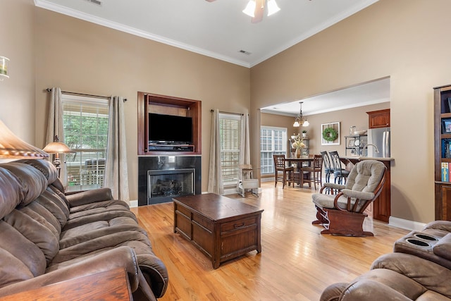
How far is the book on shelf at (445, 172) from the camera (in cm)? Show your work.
Opposite edges: (445, 162), (445, 182)
Actual span ≈ 26.4 cm
Span in pixels = 182 - 162 = 20 px
Focal length ≈ 200 px
Distance from the camera = focal length * actual span / span in pixels = 200 * 26.4 / 20 = 264.0 cm
